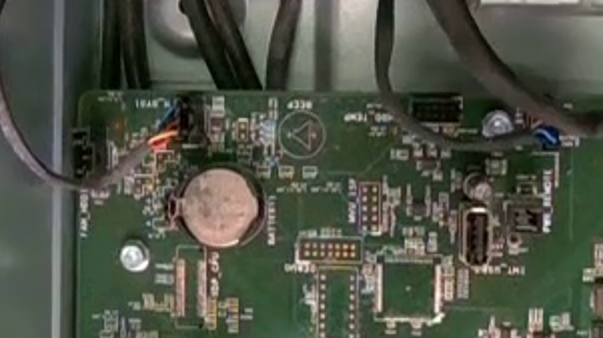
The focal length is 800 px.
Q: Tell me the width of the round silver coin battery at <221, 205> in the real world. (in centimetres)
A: 2.0cm
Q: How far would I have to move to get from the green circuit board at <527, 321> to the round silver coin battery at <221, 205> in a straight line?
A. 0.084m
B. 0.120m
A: A
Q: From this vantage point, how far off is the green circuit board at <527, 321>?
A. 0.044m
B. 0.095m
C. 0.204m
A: C
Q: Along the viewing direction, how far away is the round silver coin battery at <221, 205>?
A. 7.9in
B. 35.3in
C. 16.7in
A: A
